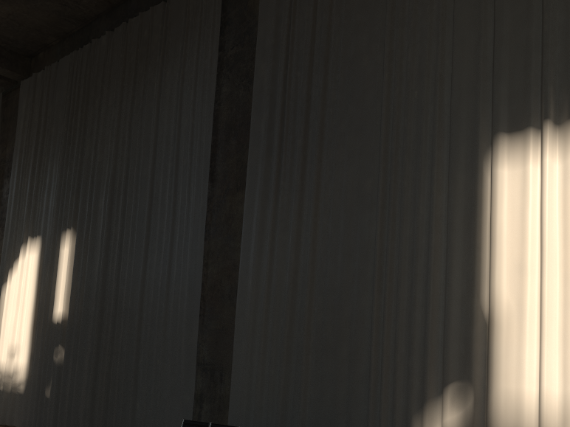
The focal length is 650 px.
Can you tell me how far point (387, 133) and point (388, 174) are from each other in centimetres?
55

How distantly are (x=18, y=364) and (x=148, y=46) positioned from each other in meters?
7.57

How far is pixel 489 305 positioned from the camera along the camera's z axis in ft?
24.0

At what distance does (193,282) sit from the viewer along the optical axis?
1085 centimetres

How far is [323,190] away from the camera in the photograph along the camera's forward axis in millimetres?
9362

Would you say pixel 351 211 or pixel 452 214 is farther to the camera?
pixel 351 211

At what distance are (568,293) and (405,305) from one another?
6.42 ft

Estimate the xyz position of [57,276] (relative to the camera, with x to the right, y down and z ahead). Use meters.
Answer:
(-4.91, 1.35, 13.94)

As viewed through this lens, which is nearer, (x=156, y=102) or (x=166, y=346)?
(x=166, y=346)

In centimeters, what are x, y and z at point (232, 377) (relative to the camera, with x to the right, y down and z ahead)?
(-80, 251, 969)

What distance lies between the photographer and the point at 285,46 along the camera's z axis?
1049cm

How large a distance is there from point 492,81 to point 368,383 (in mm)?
3981

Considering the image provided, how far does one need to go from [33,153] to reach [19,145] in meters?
0.96

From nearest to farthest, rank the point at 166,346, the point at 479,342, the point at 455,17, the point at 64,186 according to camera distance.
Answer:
the point at 479,342
the point at 455,17
the point at 166,346
the point at 64,186

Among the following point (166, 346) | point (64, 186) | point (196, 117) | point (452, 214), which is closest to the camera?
point (452, 214)

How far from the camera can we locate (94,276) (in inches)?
512

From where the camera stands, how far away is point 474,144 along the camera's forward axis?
7.87 m

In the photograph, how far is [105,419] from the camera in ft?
38.4

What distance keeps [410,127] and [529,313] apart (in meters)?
2.91

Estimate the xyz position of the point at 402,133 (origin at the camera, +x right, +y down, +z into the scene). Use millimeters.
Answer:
(1525, -1032, 8682)

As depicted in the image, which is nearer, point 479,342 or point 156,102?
point 479,342

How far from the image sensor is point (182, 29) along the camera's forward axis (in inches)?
497

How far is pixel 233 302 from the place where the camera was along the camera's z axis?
33.8ft
